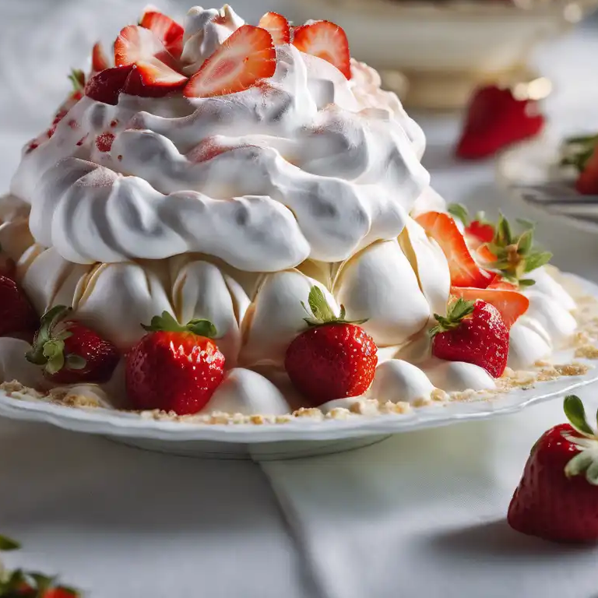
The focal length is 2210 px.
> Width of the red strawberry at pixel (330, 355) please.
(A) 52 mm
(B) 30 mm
(B) 30 mm
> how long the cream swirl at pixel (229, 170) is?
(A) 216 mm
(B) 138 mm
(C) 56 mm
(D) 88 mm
(B) 138 mm
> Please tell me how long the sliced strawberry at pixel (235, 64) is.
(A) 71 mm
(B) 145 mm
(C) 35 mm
(C) 35 mm
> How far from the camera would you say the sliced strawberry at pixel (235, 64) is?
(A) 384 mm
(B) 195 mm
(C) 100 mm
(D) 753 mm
(D) 753 mm
